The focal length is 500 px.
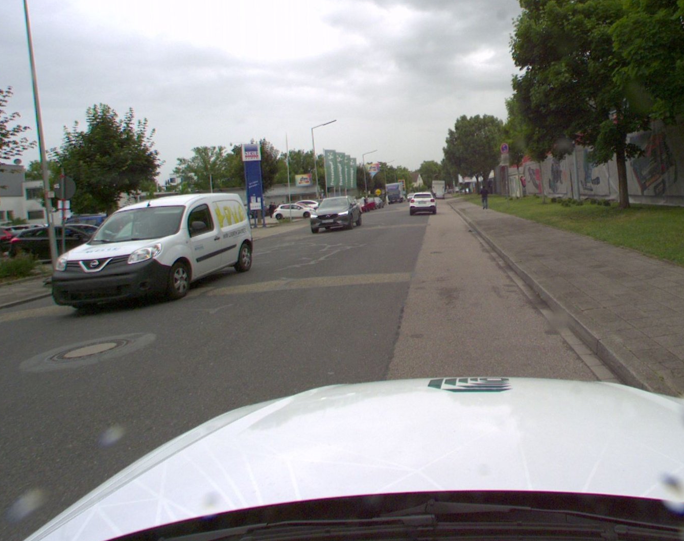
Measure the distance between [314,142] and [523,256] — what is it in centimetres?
4040

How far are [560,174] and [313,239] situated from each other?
68.7 feet

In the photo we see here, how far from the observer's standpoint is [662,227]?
998 centimetres

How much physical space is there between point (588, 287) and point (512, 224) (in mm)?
11517

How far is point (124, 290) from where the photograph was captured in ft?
30.2

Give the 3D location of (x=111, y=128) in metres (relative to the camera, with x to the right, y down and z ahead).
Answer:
(-10.07, -6.54, 24.96)

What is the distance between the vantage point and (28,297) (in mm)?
13679

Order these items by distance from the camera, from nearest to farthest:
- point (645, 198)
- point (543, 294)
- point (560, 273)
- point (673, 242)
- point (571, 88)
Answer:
point (543, 294), point (560, 273), point (673, 242), point (571, 88), point (645, 198)

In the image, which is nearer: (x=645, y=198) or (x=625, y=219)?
(x=625, y=219)

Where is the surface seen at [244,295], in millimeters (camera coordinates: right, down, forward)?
(-1434, 352, 8687)

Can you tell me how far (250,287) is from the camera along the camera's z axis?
9577mm

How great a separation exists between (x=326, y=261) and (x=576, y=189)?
1920 centimetres

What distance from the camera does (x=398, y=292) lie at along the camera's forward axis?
24.9 ft

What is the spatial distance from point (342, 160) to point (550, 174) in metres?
28.2

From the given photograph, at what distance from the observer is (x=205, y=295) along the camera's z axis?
31.1ft

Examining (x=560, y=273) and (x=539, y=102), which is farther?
(x=539, y=102)

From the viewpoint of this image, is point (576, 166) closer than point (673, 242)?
No

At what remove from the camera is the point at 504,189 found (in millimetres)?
61691

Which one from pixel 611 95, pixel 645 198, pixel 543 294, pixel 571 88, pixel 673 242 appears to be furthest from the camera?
pixel 645 198

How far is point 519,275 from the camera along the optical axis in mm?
8412

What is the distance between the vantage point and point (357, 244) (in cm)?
1602

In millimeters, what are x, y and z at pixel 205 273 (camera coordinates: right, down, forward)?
(-2404, -12, 10301)

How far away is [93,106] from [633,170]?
2458 cm
